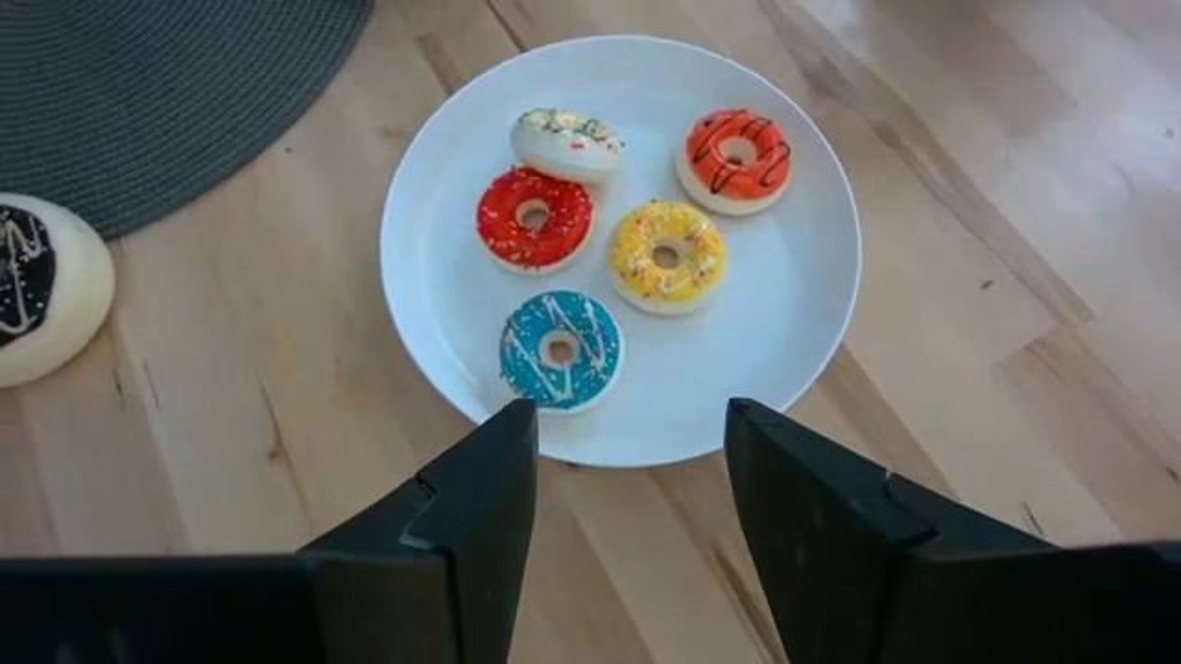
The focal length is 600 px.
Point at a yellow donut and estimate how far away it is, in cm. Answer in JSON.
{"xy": [667, 229], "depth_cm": 24.8}
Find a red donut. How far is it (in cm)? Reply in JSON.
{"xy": [536, 248], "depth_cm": 24.6}
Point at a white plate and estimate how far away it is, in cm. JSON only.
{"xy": [744, 349], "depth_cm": 24.9}
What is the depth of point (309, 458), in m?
0.240
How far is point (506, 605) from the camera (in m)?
0.080
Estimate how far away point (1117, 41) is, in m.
0.304
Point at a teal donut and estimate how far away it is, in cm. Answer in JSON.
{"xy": [560, 316], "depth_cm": 23.7}
